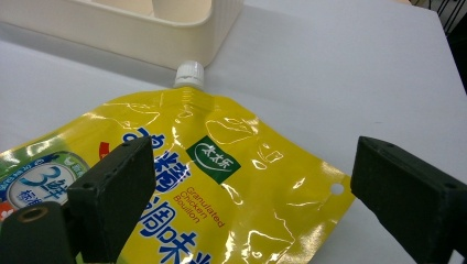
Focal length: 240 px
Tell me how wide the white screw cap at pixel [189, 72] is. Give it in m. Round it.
Roughly 0.02 meters.

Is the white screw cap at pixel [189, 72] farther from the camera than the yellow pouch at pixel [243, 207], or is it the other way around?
Probably the white screw cap.

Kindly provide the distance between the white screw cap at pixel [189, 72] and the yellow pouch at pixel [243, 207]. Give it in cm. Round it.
They're about 10 centimeters apart.

